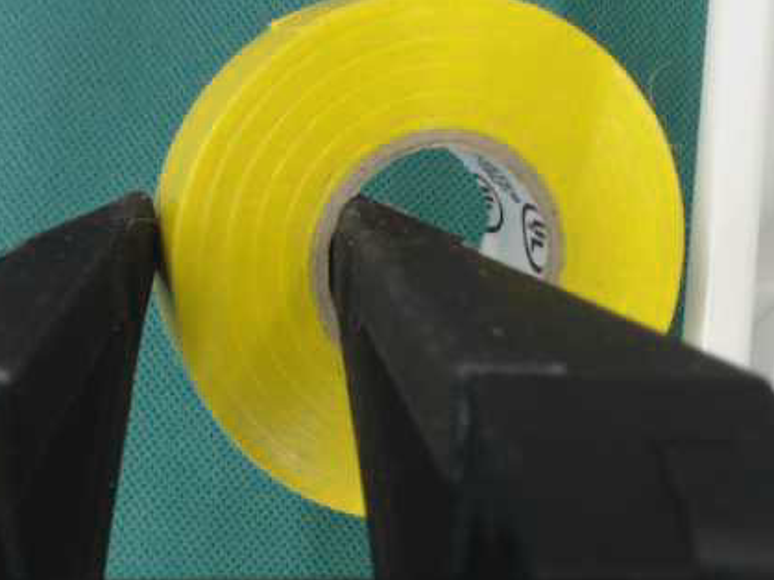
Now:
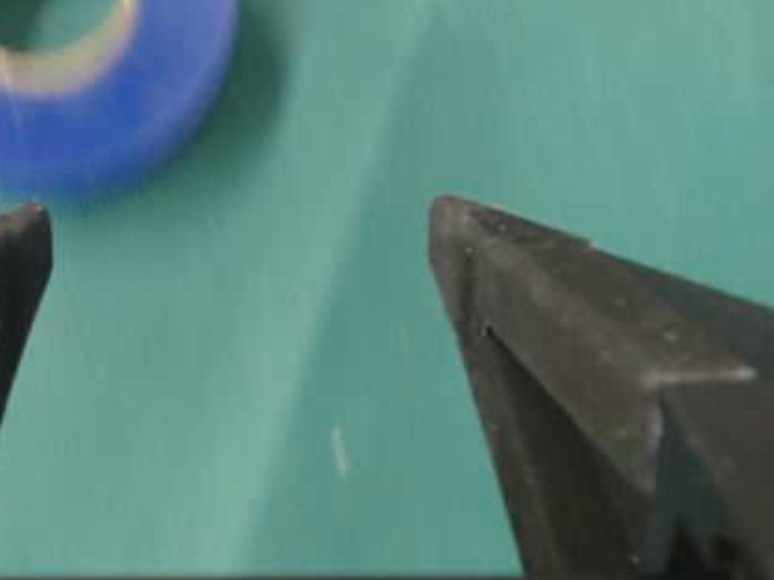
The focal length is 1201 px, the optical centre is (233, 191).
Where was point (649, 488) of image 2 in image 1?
on the gripper
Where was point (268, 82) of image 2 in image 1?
out of view
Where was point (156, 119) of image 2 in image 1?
out of view
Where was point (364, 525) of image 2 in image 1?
out of view
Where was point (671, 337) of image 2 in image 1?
on the gripper
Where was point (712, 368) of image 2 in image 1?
on the gripper
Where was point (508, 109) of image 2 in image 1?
out of view
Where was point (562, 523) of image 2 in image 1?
on the gripper
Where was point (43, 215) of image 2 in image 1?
on the gripper
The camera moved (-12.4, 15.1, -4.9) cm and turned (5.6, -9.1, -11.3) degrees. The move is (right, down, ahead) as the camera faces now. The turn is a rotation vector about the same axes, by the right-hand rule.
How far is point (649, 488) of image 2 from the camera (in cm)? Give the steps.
Match in image 1: it moves with the camera, so can't triangulate
Estimated depth ~ 9.1 cm
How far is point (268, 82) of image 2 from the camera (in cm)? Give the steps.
Match in image 1: out of view, so can't triangulate
Estimated depth ~ 24.5 cm
